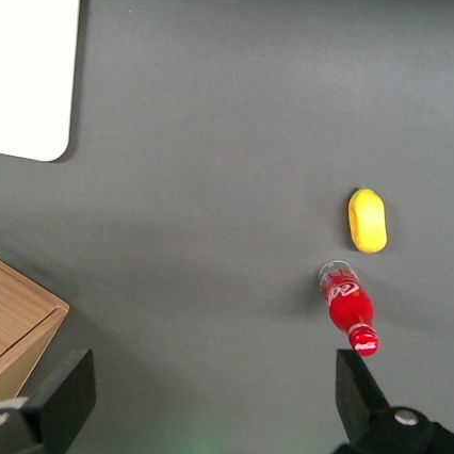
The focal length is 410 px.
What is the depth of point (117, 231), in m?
0.594
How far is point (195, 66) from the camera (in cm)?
53.6
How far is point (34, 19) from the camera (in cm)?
53.0
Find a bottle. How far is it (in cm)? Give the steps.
Position in the image: (349, 302)
Opposite edges: (331, 319), (368, 297)
Span in pixels = √((368 − 331)² + (319 − 297)²) = 43 px
Physical span ≈ 5.0 cm
Depth = focal length × physical span ÷ span in pixels = 410 × 5.0 ÷ 43 = 47.7 cm
